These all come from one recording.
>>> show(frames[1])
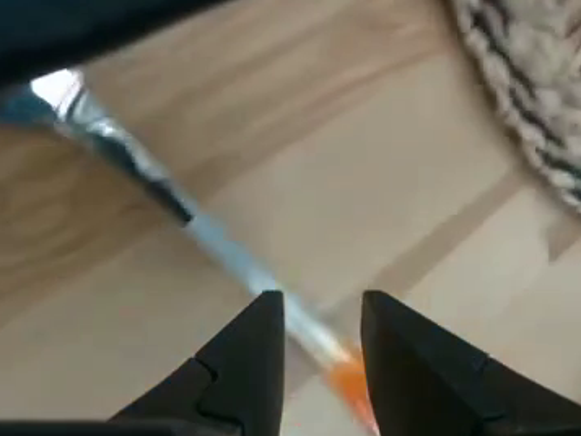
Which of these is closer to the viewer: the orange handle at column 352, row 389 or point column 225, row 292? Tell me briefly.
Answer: point column 225, row 292
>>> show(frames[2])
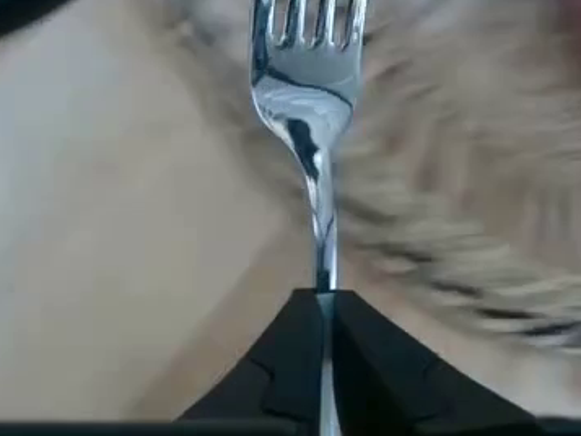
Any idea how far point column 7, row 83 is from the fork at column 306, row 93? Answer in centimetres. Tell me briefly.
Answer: roughly 8 centimetres
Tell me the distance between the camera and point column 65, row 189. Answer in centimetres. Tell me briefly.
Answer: 14 centimetres.
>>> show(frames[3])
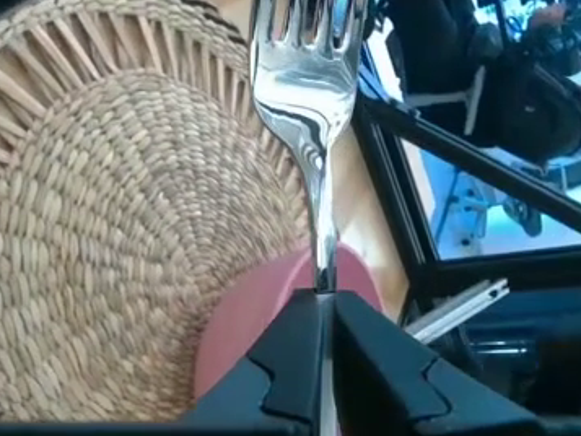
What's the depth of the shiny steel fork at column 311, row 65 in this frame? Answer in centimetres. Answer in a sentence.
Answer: It's roughly 12 centimetres from the lens.
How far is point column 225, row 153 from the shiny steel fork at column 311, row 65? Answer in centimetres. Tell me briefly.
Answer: Just about 24 centimetres.
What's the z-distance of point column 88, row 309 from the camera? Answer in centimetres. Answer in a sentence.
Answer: I'd estimate 24 centimetres.
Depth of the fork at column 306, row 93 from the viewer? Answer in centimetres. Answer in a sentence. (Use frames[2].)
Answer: Its depth is about 12 centimetres.
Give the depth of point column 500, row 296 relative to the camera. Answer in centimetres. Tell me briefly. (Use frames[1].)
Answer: Somewhere near 18 centimetres.
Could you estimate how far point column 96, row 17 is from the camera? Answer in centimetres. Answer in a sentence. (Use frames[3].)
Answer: That's 28 centimetres.
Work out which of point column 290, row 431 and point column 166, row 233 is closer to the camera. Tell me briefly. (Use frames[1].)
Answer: Point column 166, row 233.
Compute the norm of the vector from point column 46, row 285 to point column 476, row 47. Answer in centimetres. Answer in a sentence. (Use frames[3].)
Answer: It's about 224 centimetres.
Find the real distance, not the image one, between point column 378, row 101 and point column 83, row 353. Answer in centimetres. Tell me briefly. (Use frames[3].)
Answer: Straight line: 40 centimetres.
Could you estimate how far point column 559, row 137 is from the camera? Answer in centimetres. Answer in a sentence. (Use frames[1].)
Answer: It's 17 centimetres away.
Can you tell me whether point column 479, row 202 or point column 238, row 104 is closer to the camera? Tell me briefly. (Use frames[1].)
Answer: Should be point column 238, row 104.
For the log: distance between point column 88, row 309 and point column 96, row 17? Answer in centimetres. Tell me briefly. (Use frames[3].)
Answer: About 15 centimetres, straight-line.
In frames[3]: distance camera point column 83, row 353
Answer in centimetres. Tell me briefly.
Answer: Close to 24 centimetres.
